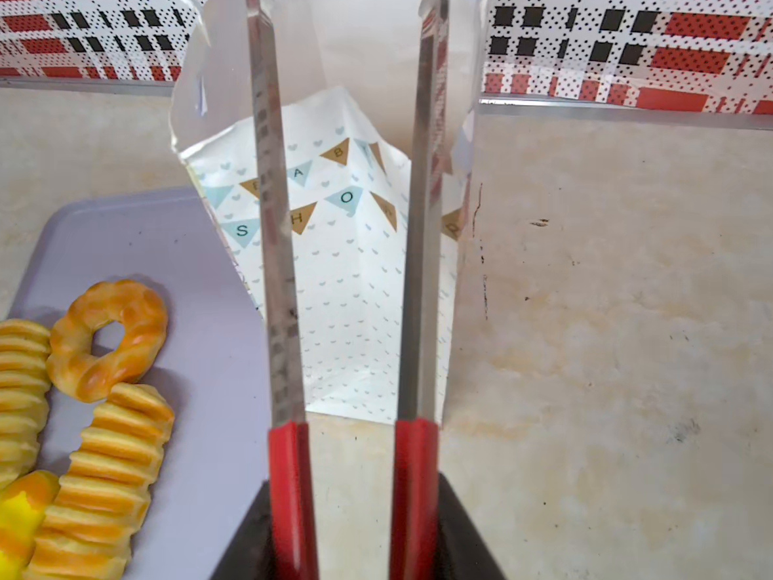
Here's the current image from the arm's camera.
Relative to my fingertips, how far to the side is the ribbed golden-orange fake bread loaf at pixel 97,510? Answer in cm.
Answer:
17.2 cm left.
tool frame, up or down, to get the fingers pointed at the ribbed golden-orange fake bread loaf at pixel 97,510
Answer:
Down.
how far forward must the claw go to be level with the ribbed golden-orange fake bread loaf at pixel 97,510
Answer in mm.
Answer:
136 mm.
